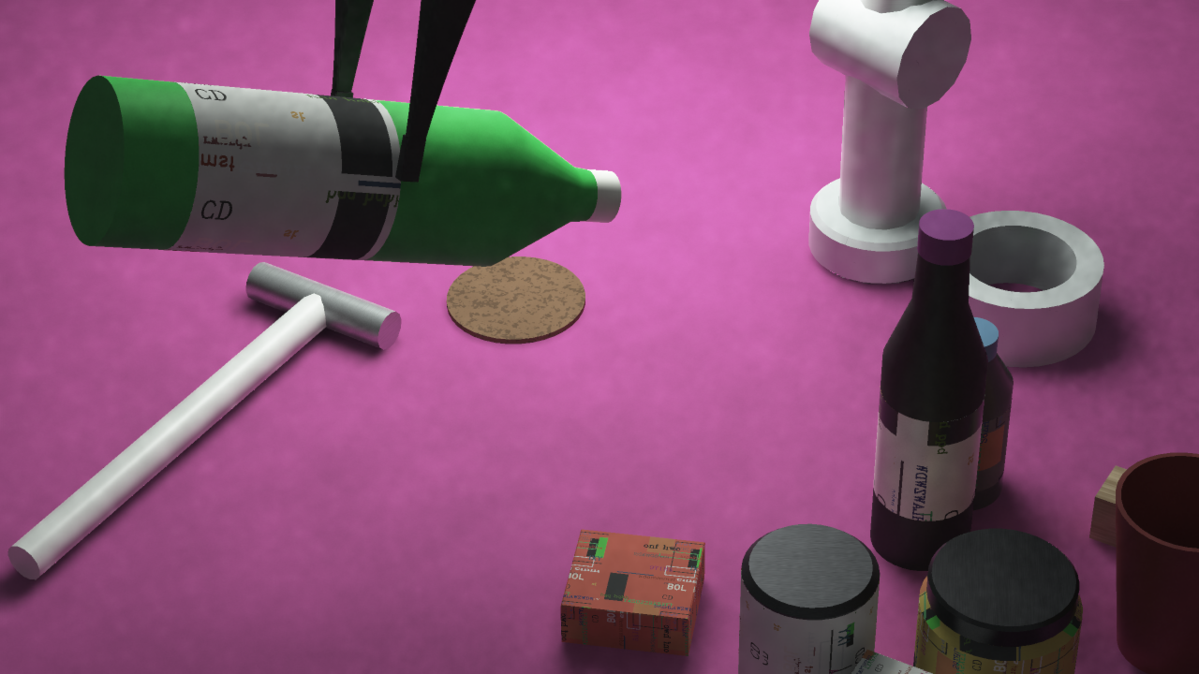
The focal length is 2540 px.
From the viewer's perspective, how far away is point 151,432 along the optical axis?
1.582m

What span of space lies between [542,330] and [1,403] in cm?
35.7

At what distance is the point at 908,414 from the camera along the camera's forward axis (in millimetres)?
1442

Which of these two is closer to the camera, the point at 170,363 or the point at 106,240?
the point at 106,240

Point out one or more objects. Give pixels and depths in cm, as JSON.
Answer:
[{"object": "coaster", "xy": [516, 300], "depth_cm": 172.2}, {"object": "bottle", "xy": [312, 177], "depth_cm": 132.2}]

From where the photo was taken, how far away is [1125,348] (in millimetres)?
1678

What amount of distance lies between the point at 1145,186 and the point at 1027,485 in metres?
0.351

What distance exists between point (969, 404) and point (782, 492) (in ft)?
0.560

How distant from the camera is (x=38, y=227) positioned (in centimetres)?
180.6

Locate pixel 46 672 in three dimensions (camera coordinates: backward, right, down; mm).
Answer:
(-1452, -317, 192)

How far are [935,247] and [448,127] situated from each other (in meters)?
0.274

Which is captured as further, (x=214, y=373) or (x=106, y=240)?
(x=214, y=373)

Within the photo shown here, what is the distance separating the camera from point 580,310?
171.3 centimetres

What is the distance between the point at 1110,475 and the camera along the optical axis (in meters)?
1.526

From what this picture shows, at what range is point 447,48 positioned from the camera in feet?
4.313

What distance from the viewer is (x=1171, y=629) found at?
55.39 inches

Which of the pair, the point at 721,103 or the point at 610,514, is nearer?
the point at 610,514

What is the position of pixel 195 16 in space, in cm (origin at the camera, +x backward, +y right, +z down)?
(-203.8, -32.5, -25.8)
